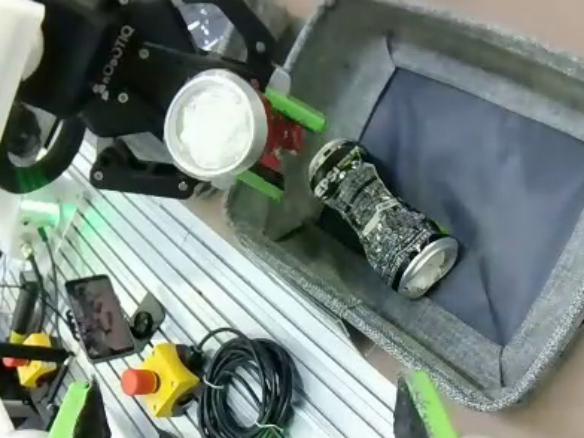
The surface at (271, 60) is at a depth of 28 cm.
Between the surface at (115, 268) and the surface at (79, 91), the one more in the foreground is the surface at (79, 91).
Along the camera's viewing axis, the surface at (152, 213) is 85 cm out.
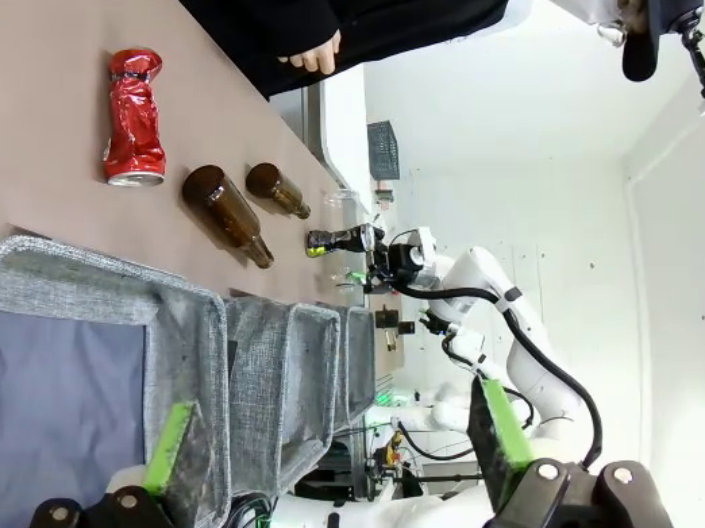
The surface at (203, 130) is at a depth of 57 cm.
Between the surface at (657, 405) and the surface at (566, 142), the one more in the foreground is the surface at (657, 405).
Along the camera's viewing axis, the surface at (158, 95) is 48 cm out.
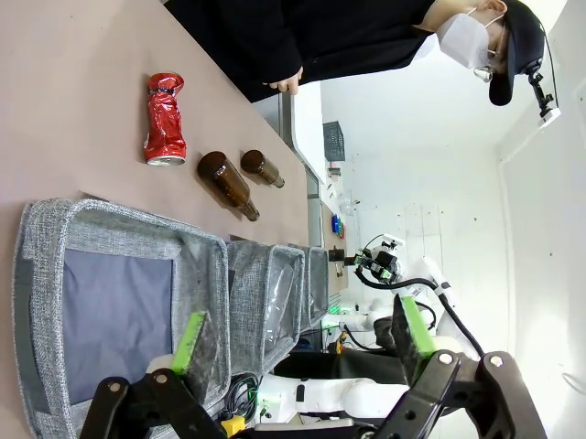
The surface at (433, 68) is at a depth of 222 cm.
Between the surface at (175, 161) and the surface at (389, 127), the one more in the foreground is the surface at (175, 161).
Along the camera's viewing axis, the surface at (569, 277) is 181 cm out.
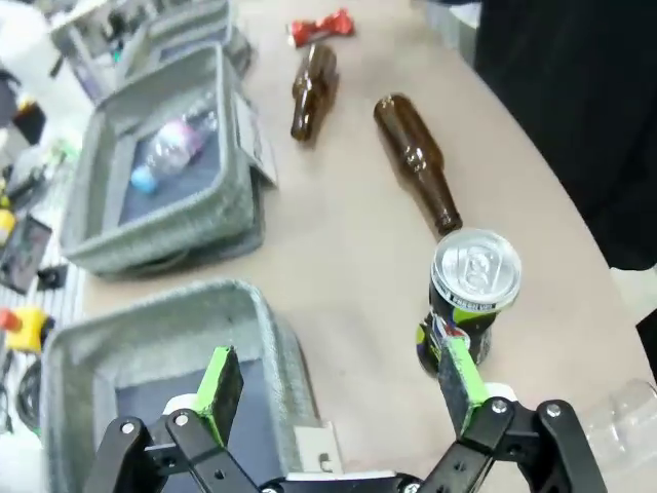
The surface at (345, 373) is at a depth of 31 cm.
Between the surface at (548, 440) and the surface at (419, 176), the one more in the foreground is the surface at (548, 440).
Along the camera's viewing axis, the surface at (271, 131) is 49 cm out.
